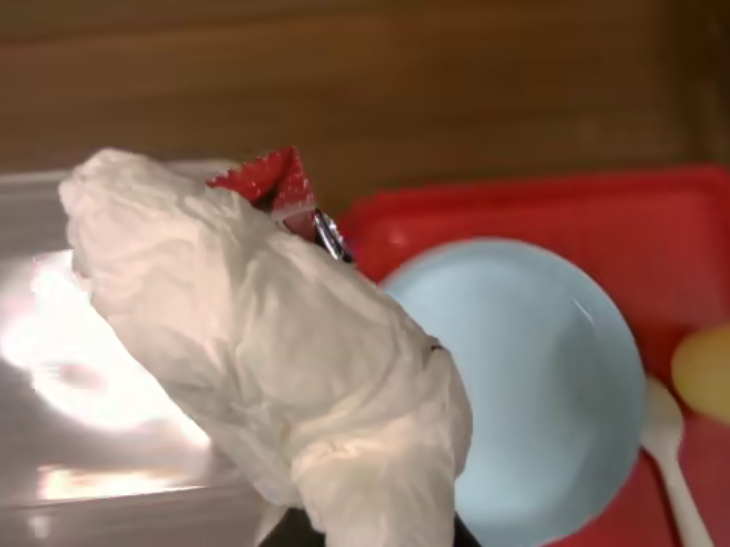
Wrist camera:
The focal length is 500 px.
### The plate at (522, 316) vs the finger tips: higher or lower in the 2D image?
The plate at (522, 316) is higher in the 2D image.

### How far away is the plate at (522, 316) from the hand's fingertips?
The fingertips are 0.235 meters from the plate.

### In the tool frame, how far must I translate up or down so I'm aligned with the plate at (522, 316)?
Move the gripper 0.088 meters down.

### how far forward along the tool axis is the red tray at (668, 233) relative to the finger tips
Estimated 0.230 meters.

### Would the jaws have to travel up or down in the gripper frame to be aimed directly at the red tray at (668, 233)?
It's down.

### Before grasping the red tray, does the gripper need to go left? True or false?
False

